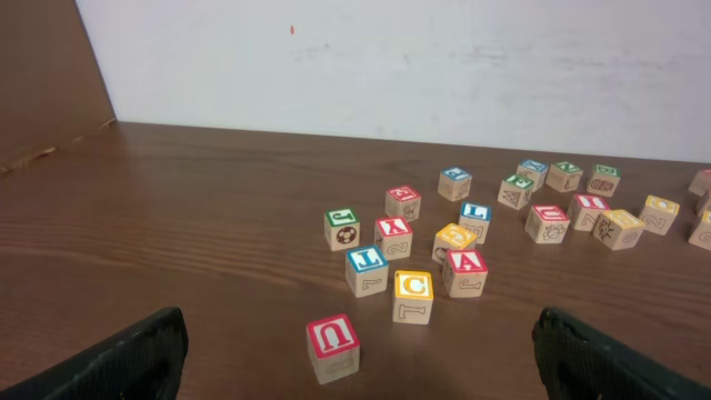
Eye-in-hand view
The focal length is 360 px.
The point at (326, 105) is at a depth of 60.4 cm.
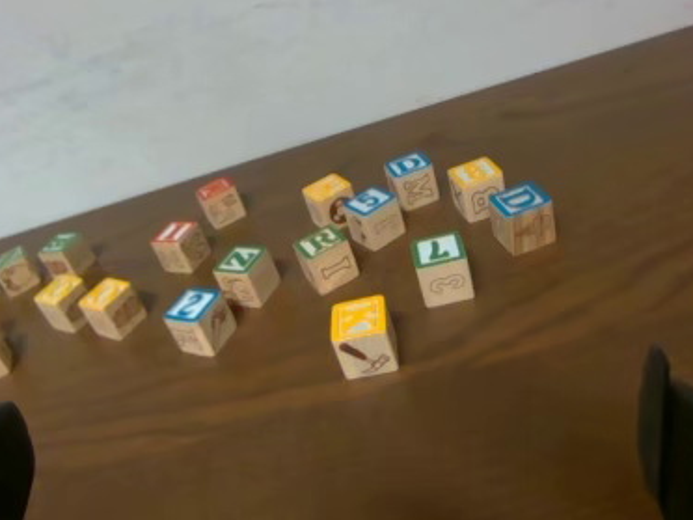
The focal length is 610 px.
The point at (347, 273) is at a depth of 40.7 cm.
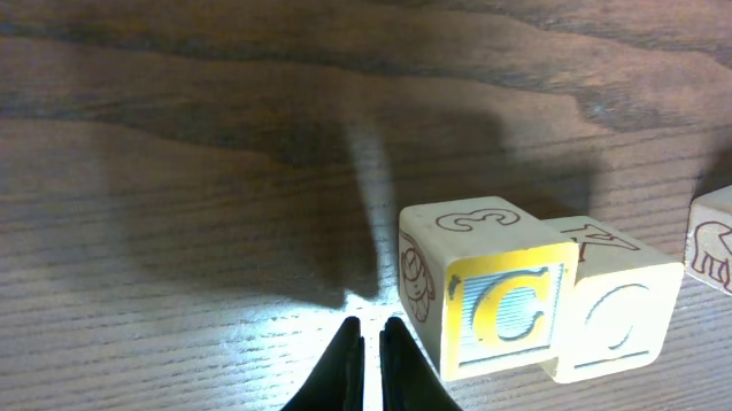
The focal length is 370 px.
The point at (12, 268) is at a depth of 8.2 cm.
